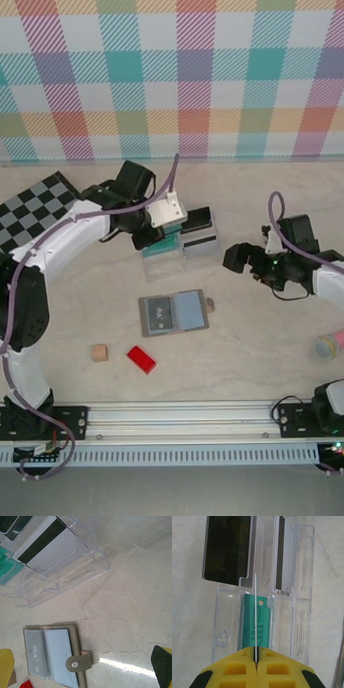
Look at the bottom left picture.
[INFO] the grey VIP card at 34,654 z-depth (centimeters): 27.6
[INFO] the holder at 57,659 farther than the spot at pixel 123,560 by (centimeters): 6.9
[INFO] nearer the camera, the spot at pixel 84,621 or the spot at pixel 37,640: spot at pixel 84,621
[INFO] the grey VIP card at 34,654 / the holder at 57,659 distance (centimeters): 6.7
